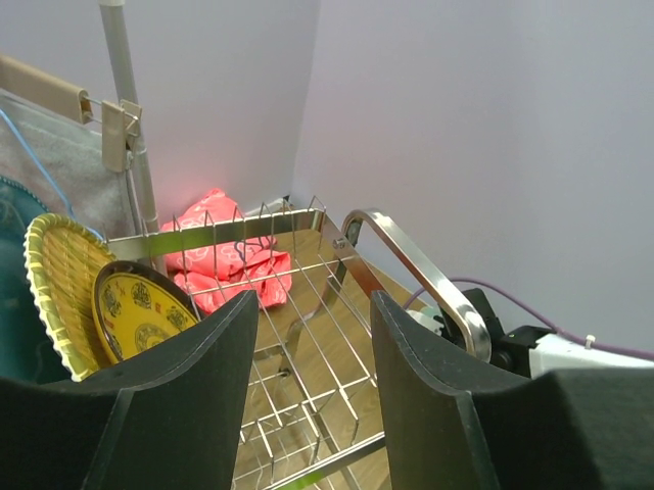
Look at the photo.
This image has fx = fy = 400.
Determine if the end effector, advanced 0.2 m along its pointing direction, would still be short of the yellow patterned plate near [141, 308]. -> no
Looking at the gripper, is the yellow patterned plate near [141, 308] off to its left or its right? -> left
